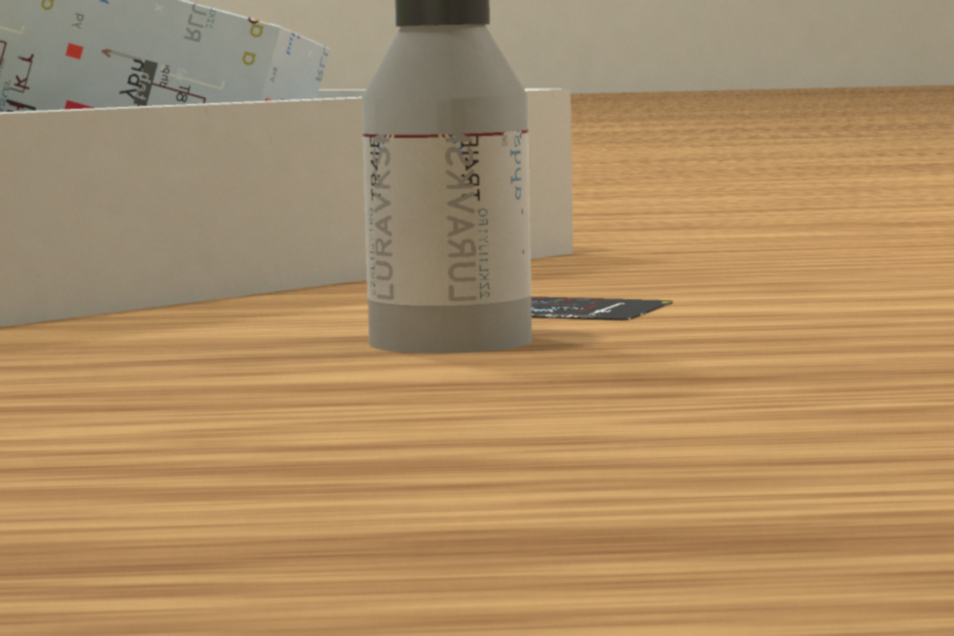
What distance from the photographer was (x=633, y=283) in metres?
0.839

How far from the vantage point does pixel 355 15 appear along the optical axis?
4.243 meters

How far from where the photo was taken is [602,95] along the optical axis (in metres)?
4.041

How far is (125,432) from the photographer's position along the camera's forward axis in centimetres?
53.1

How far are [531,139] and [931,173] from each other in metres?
0.621

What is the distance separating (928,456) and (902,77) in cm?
394.0

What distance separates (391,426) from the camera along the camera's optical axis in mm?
531

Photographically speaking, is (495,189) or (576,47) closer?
(495,189)

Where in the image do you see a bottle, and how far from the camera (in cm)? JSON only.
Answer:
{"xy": [446, 187], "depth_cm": 65.1}

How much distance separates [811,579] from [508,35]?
3.939 meters

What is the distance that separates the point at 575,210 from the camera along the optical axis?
1.224 metres

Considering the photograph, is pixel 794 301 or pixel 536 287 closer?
pixel 794 301

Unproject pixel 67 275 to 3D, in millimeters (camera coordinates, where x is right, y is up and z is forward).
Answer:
(-149, 15, 767)

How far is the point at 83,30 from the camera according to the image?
0.900 metres

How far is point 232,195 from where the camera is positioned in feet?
2.690

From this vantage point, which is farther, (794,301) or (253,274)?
(253,274)

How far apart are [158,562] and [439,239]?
0.272 meters

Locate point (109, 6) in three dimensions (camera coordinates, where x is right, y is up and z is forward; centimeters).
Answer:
(-15.6, 13.2, 89.7)
